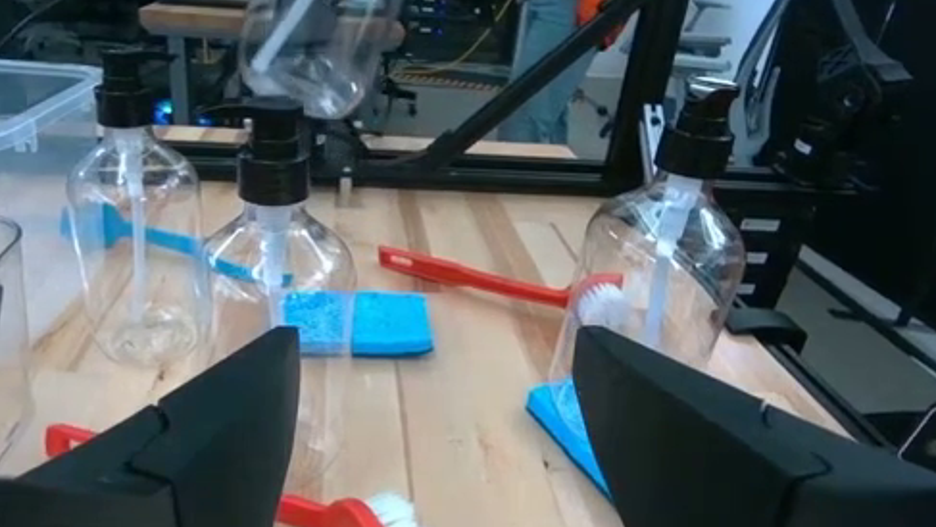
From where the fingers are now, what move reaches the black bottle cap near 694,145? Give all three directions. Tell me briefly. 4.8 in to the right, 0.3 in up and 6.6 in forward.
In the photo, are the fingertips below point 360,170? Yes.
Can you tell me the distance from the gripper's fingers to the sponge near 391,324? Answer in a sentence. The fingertips are 12.2 in from the sponge near 391,324.
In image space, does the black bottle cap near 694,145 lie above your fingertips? Yes.
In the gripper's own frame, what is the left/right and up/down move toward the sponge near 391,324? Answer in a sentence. To center the sponge near 391,324 on the tool axis, the gripper moves 0.3 in to the left and 5.3 in down.
